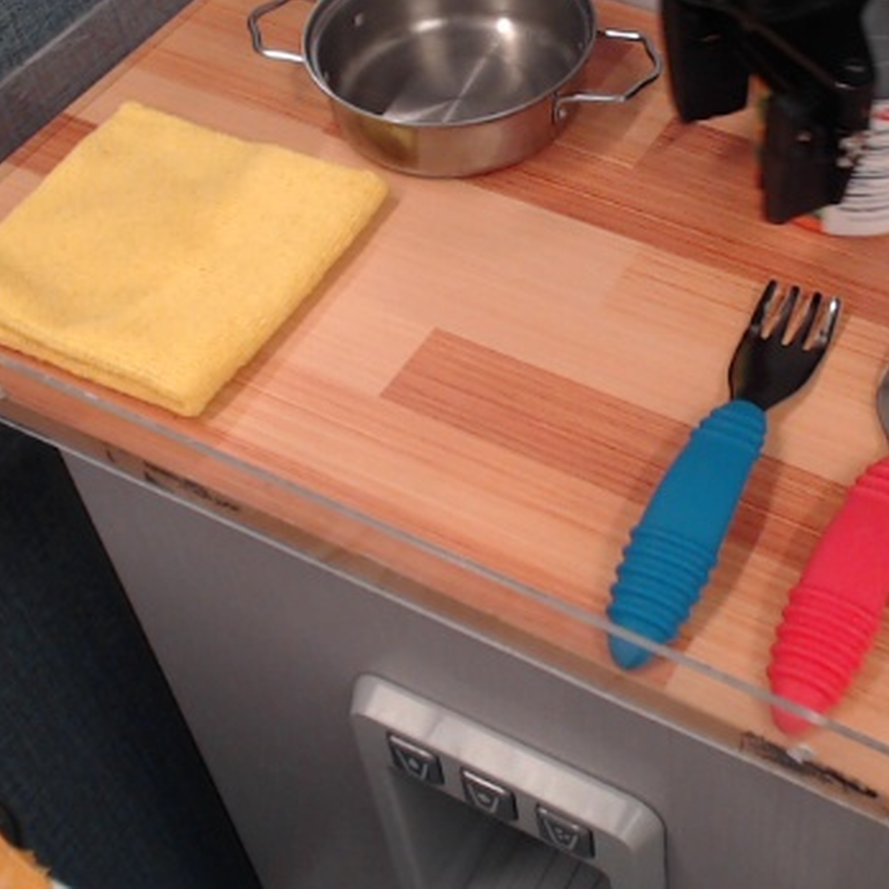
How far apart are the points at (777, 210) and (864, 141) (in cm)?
4.0
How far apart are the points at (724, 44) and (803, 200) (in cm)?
6.1
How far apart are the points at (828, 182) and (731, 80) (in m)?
0.059
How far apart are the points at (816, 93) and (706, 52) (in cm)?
7.0
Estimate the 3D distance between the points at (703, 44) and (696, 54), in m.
0.004
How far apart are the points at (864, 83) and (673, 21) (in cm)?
8.8
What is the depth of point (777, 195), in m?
0.451
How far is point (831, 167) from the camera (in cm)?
45.6
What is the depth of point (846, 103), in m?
0.417
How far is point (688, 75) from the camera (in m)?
0.489
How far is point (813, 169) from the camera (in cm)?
45.3
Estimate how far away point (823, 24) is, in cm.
42.6
